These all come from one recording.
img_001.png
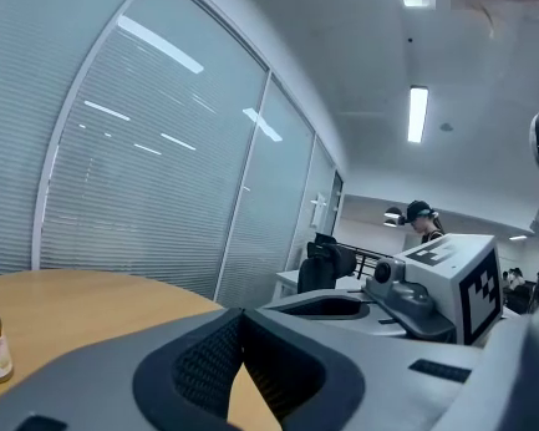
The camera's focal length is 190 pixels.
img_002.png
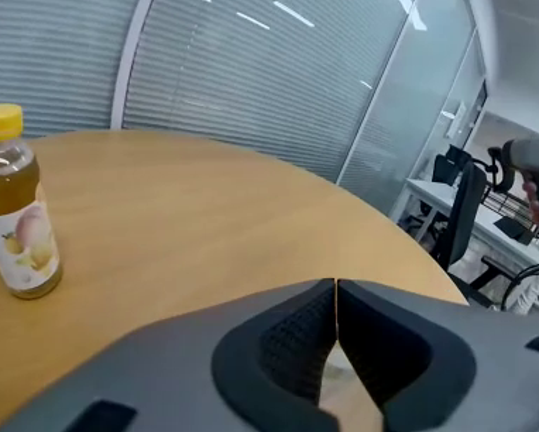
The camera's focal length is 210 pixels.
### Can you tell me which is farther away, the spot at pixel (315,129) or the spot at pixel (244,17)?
spot at pixel (315,129)

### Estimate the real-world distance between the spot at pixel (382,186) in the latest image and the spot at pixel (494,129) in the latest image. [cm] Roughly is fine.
320

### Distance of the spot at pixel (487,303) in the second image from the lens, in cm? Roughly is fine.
62

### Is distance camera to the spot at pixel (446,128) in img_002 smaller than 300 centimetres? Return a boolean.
true

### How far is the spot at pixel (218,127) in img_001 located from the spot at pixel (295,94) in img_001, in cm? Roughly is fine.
119

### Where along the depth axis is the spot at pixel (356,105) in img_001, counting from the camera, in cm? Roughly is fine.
289

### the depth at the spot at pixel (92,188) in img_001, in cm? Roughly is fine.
58

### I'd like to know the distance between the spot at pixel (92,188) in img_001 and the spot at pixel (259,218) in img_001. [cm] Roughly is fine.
124

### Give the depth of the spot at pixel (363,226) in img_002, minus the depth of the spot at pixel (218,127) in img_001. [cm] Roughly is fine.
-59

